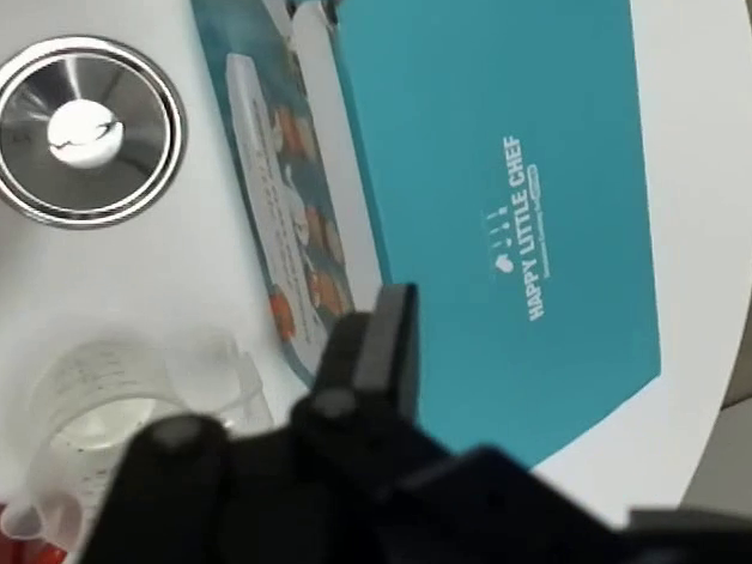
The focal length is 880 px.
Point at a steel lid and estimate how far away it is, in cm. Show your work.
Position in the image: (82, 119)
Edge pixels: (80, 36), (80, 226)
Span in the image = 226 - 36 = 190 px
True span ≈ 9.5 cm
Depth = focal length · true span / span in the image = 880 · 9.5 / 190 = 44.0 cm
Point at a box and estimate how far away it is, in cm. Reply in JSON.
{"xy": [422, 68], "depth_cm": 32.8}
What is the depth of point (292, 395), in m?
0.53
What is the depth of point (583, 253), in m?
0.40
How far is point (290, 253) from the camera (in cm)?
44.4
